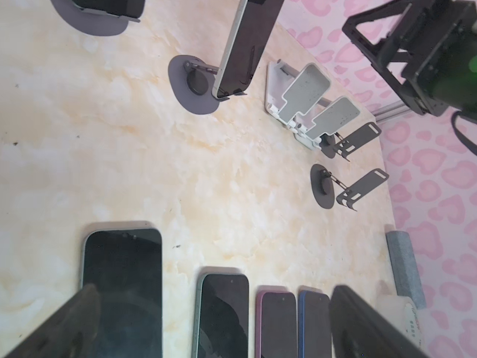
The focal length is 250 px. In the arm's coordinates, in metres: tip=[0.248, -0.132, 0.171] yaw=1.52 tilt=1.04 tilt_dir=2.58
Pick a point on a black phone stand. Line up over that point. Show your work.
Black phone stand: at (322, 178)
Where the gripper would land: (95, 280)
Gap right in the picture ≈ 0.396 m
Gap up in the picture ≈ 0.156 m
Picture right, in the arm's axes = (cos(yaw), sin(yaw)) = (cos(1.52), sin(1.52)) = (0.051, 0.999)
Picture up, in the arm's axes = (-sin(yaw), cos(yaw)) = (-0.999, 0.051)
Move = gap right × picture right + gap up × picture up = 0.396 × (0.051, 0.999) + 0.156 × (-0.999, 0.051) = (-0.136, 0.404) m
Target = tip + move = (0.248, -0.132) + (-0.136, 0.404) = (0.112, 0.272) m
Distance to move = √((-0.136)² + 0.404²) = 0.426 m
Already lined up (within 0.02 m)? 0.426 ≥ 0.02, so no
